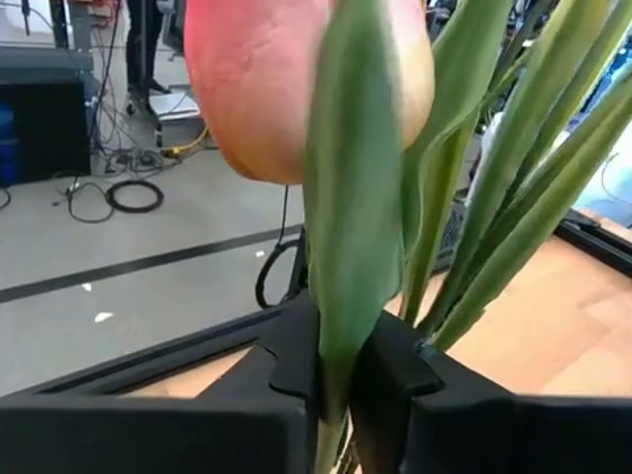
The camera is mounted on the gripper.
Depth-wise, which is further back, the spot at (321, 241) or the spot at (52, 86)? Answer: the spot at (52, 86)
How far off is the spot at (292, 335) from whoever took this picture? Answer: 7.8 cm
What depth would a depth sensor at the camera report for the spot at (204, 375)? Answer: 33.5 cm
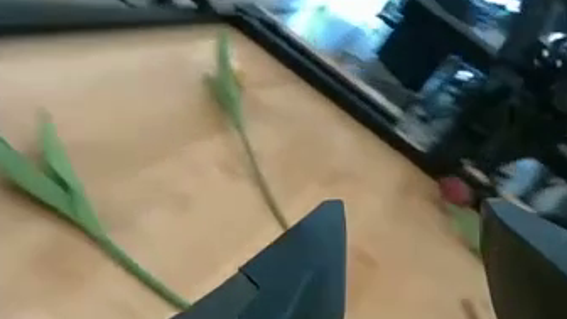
Depth-wise, which is further back, the spot at (80, 272) or the spot at (100, 27)? Answer: the spot at (100, 27)
How far off is the spot at (373, 105) from whoever took this picture? Answer: 79.6 cm
What depth would a depth sensor at the camera report for the spot at (382, 259)? Answer: 50.3 cm
